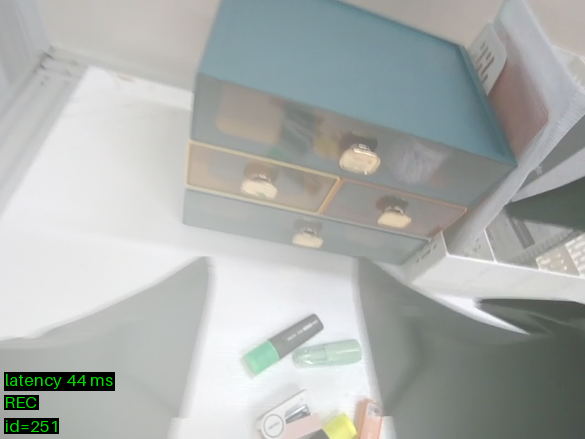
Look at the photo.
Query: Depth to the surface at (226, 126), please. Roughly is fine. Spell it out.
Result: thirty-three centimetres
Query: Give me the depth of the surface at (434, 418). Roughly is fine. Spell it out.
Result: seven centimetres
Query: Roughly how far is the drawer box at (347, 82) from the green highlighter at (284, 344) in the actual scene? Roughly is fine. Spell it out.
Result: twenty-nine centimetres
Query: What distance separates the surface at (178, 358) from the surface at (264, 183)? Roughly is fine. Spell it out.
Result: twenty-eight centimetres
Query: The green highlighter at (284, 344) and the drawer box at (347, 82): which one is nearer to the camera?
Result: the drawer box
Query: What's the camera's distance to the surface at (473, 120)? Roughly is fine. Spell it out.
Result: thirty-nine centimetres
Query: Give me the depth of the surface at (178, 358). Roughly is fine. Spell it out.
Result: eleven centimetres
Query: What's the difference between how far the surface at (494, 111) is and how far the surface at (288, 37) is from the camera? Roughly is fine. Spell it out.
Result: six centimetres
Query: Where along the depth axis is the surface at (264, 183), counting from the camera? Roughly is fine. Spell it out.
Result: thirty-eight centimetres
